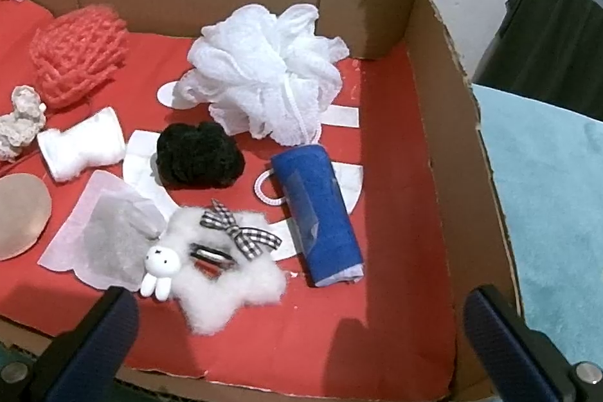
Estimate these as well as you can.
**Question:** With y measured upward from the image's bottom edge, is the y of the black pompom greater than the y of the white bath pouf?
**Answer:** no

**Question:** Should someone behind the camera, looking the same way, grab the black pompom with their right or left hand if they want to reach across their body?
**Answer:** right

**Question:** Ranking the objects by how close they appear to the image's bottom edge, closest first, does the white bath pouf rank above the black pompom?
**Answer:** no

